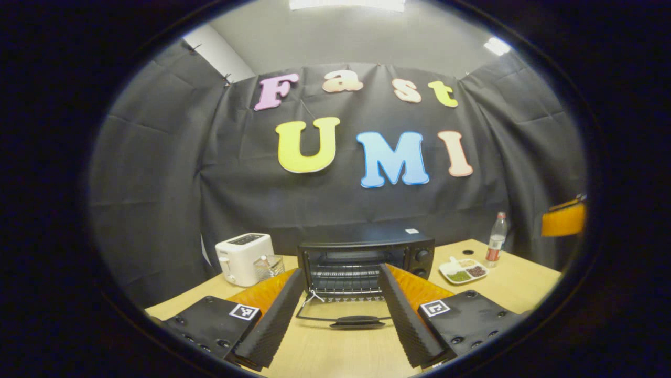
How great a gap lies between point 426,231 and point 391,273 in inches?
30.63

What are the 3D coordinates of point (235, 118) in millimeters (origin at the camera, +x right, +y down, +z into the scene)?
(-671, -560, 873)

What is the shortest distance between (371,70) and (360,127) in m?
0.643

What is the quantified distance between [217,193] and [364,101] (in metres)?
1.059

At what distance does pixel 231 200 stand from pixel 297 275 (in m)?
0.858

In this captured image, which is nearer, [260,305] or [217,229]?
[260,305]

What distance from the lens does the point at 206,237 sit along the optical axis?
2.524 feet

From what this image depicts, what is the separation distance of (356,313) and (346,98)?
1.152m

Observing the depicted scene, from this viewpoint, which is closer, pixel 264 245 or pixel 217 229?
pixel 264 245

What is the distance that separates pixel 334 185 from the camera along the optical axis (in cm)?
82.1

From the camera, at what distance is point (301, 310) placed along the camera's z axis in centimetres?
35.1

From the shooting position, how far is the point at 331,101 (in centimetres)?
88.0

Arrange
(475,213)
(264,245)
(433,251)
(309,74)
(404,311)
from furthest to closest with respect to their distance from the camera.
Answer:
(309,74)
(475,213)
(264,245)
(433,251)
(404,311)

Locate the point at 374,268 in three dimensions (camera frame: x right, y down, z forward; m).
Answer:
(0.136, 0.307, 0.533)

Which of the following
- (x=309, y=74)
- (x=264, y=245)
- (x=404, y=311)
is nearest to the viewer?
(x=404, y=311)

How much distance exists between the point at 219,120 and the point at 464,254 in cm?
164.8

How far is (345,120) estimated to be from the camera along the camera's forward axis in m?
0.859

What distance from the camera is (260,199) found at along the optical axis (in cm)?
80.7

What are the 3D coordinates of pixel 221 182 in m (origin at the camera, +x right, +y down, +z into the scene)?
(-0.653, -0.060, 0.796)

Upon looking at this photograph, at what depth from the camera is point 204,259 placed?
2.220ft

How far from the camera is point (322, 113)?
0.871 meters

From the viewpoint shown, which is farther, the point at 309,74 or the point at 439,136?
the point at 309,74

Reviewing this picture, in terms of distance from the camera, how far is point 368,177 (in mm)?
817
